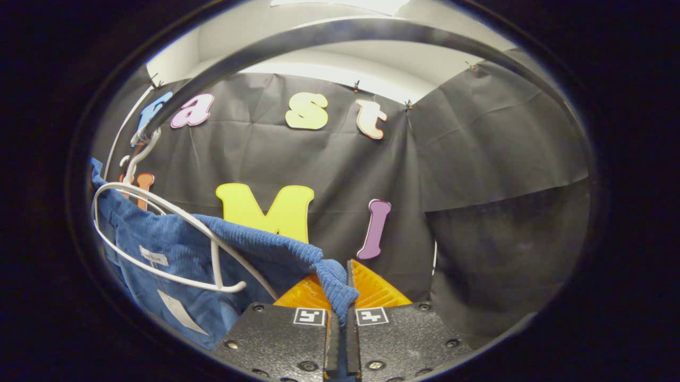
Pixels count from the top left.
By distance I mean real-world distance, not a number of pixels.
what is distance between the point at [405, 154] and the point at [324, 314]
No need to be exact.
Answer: ~35 in.
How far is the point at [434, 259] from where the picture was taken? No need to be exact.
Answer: ~29 in.
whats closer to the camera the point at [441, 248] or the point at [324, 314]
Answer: The point at [324, 314].
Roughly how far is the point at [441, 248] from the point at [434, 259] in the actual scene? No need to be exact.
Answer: ~4 in.
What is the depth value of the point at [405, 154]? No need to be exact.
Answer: ~33 in.
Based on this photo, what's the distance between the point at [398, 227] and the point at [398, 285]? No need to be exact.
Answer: ~12 in.
